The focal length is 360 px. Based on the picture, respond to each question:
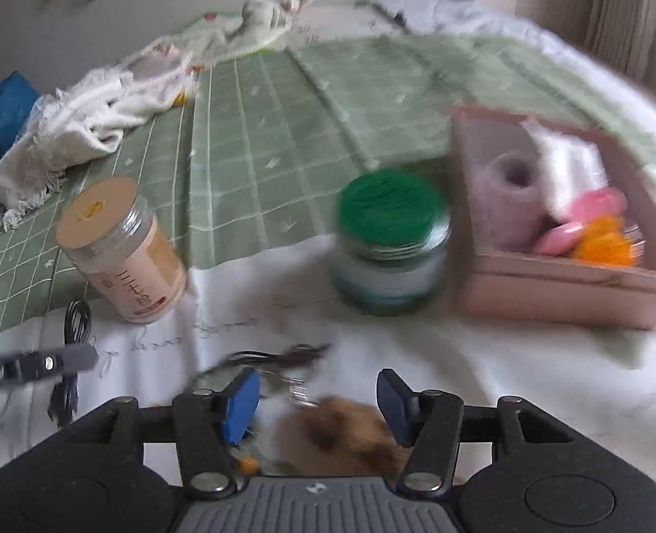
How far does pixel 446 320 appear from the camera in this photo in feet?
0.788

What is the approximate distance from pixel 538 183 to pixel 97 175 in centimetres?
50.9

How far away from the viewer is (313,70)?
0.521m

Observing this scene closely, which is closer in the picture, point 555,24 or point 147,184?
point 147,184

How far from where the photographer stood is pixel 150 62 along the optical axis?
574 millimetres

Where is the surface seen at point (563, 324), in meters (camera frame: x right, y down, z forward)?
(0.177, 0.040, 0.226)

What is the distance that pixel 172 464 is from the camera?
0.189 meters

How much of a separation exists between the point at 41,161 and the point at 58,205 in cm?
7.6

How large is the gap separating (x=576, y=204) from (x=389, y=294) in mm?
177

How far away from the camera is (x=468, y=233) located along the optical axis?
0.763 feet

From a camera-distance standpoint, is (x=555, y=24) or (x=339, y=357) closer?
(x=339, y=357)

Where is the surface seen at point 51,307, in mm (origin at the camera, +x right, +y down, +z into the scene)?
(-274, 36, 280)

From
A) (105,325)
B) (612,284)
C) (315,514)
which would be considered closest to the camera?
(315,514)

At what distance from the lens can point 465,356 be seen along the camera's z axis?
0.217 m

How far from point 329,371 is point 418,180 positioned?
5.41 inches

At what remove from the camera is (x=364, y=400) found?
0.213 metres

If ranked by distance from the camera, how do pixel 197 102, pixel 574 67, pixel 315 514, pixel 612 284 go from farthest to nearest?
pixel 574 67 > pixel 197 102 > pixel 612 284 > pixel 315 514

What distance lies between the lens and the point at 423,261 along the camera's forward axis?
21.0cm

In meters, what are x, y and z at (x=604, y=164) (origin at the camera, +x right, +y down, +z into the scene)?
(0.292, -0.112, 0.286)

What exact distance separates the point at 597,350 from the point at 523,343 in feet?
0.214

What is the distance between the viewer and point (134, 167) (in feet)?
1.331

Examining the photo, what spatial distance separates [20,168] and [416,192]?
1.938ft

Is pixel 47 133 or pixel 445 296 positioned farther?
pixel 47 133
